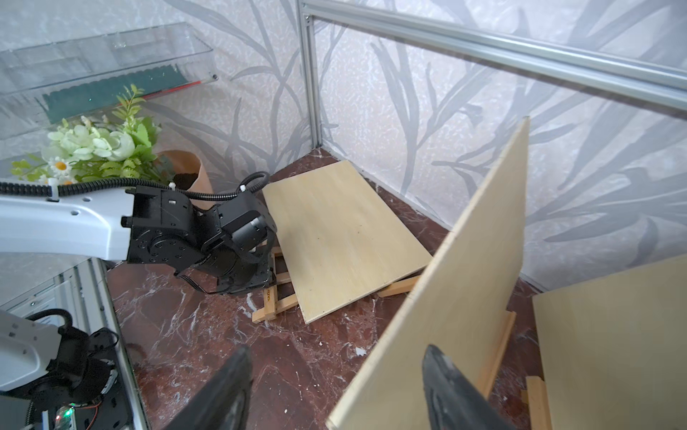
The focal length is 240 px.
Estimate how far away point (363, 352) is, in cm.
46.6
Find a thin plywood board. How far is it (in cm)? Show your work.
Pixel: (349, 247)
Edges: (283, 256), (387, 206)
Apparent size = √((387 - 283)² + (256 - 206)²) = 115 px
Real size ≈ 29.2 cm
Distance from the camera = focal length × real size / apparent size = 240 × 29.2 / 115 = 60.9 cm
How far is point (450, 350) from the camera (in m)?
0.263
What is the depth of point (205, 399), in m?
0.067
